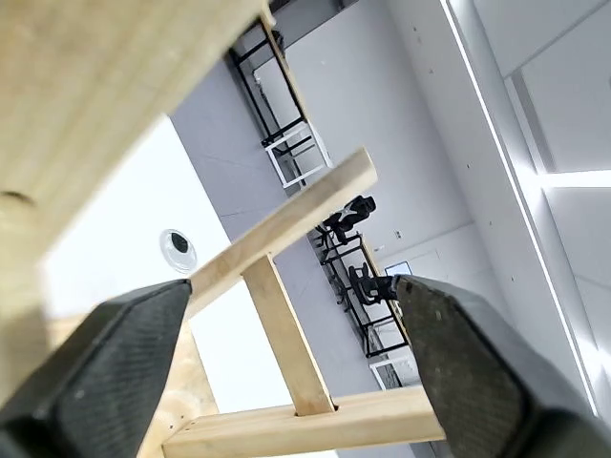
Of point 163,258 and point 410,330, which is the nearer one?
point 410,330

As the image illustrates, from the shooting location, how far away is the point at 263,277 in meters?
0.203

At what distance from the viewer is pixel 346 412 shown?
18.4 centimetres

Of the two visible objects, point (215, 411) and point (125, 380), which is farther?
point (215, 411)

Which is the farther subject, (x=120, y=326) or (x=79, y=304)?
(x=79, y=304)

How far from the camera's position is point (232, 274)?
20.5cm

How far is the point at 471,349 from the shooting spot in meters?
0.061

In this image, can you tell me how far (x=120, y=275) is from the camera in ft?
0.821

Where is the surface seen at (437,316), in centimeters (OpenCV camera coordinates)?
(3.4, 1.7, 7.4)

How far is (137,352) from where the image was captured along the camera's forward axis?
6.7 cm

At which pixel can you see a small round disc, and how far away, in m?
[179,250], 0.327 m

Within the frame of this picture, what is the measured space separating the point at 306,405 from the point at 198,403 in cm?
12.3

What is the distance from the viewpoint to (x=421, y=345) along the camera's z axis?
0.272 feet

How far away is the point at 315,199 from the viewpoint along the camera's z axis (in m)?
0.181

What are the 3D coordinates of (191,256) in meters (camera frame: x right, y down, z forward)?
(-0.131, 0.006, 0.340)

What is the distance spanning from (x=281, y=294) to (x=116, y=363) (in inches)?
5.71

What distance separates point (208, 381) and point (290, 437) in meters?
0.129

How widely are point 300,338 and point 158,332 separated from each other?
13.6cm
